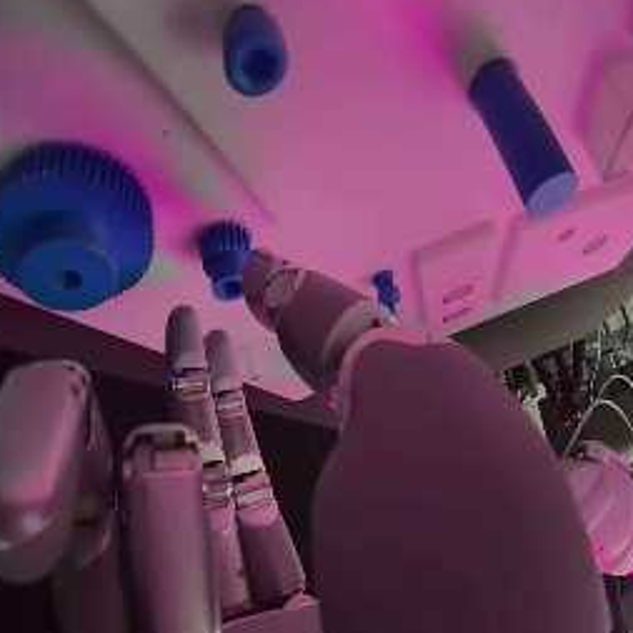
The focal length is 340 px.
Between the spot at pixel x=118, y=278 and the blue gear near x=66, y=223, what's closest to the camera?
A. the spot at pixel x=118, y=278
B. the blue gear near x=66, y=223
B
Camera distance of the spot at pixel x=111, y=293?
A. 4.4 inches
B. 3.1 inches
A
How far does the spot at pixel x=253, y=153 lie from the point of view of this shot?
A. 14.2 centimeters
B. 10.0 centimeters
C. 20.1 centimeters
B
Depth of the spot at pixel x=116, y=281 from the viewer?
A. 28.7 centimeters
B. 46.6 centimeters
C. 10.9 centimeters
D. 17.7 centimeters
C
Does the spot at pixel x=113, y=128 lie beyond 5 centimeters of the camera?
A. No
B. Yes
B
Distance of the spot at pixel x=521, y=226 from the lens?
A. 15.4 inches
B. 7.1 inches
B
